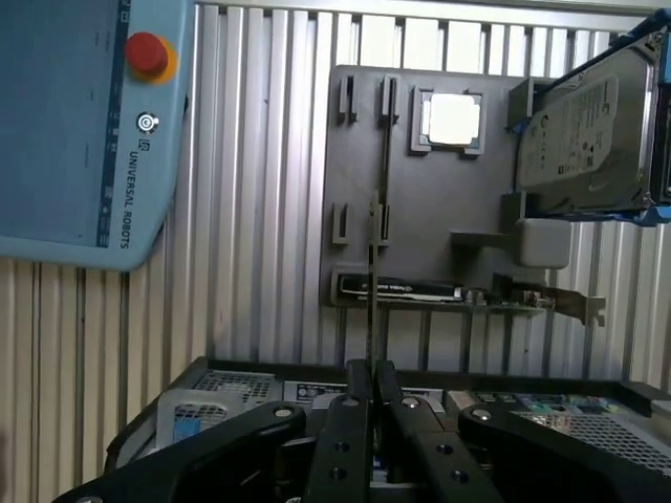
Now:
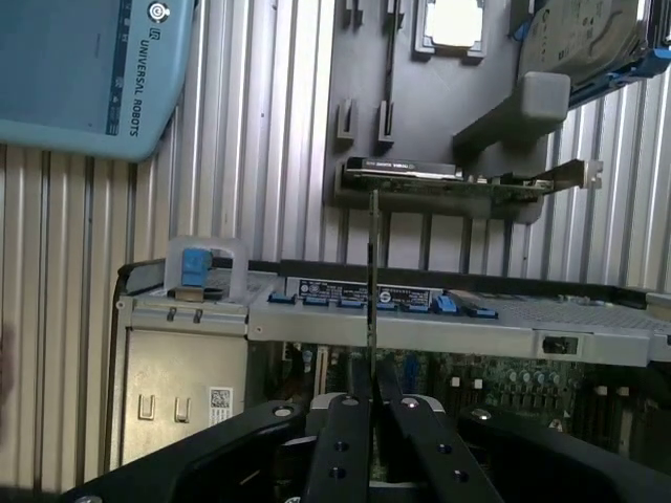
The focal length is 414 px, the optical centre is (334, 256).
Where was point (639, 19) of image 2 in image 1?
[640, 168]
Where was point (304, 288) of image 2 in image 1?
[302, 392]
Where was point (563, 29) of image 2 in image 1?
[563, 144]
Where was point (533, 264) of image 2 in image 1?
[534, 356]
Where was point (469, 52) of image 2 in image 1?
[466, 150]
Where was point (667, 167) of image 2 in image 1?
[670, 255]
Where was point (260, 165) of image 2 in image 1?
[255, 264]
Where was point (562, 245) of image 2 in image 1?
[564, 337]
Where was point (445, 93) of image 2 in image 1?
[442, 189]
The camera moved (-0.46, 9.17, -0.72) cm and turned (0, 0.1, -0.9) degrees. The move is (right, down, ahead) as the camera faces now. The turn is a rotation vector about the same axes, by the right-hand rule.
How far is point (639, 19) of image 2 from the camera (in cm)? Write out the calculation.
Same point in image 1: (640, 168)
Lens distortion: small
Corrected for the turn = (640, 168) rotated by (0, -0.1, 0.9) degrees = (640, 173)
Disparity in y = 173 - 19 = 154 px
Pixels from centre = 173 - 256 = -83 px
Depth = (focal length × move down - pixels from centre × move ahead) / disparity = (414 × 9.17 - (-83) × (-0.72)) / 154 = (3796.38 - 59.76) / 154 = 3736.62 / 154 = 24.3 cm
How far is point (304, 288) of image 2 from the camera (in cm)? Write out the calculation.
Same point in image 1: (302, 392)
Lens distortion: small
Corrected for the turn = (302, 392) rotated by (0, -0.1, 0.9) degrees = (299, 391)
Disparity in y = 391 - 288 = 103 px
Pixels from centre = 391 - 256 = 135 px
Depth = (focal length × move down - pixels from centre × move ahead) / disparity = (414 × 9.17 - 135 × (-0.72)) / 103 = (3796.38 - (-97.2)) / 103 = 3893.58 / 103 = 37.8 cm
